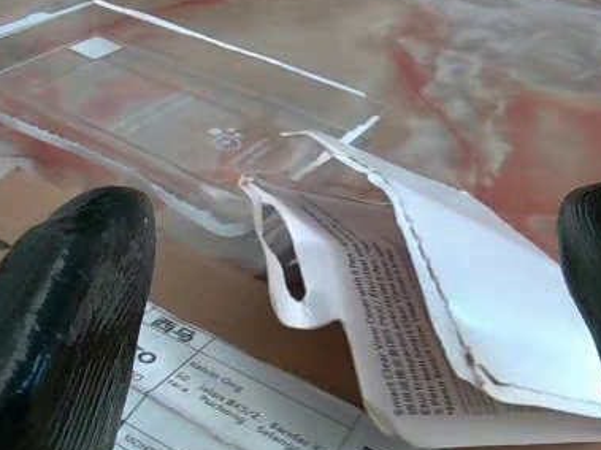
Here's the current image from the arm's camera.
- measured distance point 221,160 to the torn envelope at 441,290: 13 centimeters
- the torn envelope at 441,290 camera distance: 13 centimeters
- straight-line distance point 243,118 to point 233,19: 12 centimeters
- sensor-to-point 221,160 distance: 23 centimeters
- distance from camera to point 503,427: 13 centimeters
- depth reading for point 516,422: 13 centimeters
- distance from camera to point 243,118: 26 centimeters
